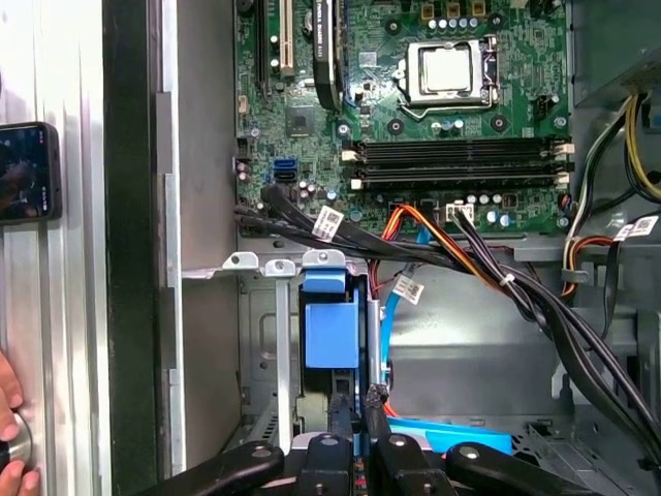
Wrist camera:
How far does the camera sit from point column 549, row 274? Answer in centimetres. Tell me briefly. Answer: Roughly 30.3 centimetres from the viewpoint.
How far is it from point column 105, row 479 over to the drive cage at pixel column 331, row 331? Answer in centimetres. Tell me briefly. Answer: ~30.1 centimetres
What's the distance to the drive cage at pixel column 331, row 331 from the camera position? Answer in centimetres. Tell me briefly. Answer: 16.4 centimetres.
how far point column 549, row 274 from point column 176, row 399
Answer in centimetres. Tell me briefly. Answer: Approximately 27.0 centimetres.
